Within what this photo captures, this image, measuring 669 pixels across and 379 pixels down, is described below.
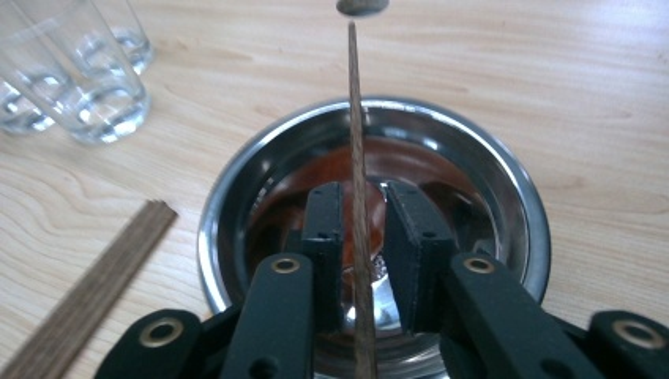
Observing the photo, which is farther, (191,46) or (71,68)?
(191,46)

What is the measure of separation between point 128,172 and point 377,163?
17.2 centimetres

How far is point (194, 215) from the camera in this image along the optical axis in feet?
0.678

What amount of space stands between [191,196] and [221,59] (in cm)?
14.3

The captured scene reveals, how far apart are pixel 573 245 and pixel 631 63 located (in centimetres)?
15.9

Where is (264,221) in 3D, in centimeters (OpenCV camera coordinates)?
(-3.4, 1.6, 16.8)

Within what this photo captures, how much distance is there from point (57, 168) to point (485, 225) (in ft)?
0.928

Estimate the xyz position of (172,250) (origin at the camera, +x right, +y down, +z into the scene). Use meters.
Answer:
(-0.092, 0.035, 0.195)

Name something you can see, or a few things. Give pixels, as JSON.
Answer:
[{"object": "single thin chopstick", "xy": [355, 95]}]

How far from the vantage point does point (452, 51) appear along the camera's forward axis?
26.7 cm

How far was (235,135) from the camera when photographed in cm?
24.2

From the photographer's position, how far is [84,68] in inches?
8.51

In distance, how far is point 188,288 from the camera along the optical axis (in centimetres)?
18.1

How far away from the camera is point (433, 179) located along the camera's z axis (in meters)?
0.172

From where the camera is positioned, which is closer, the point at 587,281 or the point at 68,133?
the point at 587,281

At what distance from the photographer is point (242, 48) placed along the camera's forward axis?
302 millimetres

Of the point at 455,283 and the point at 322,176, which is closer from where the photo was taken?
the point at 455,283

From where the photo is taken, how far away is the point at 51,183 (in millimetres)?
236
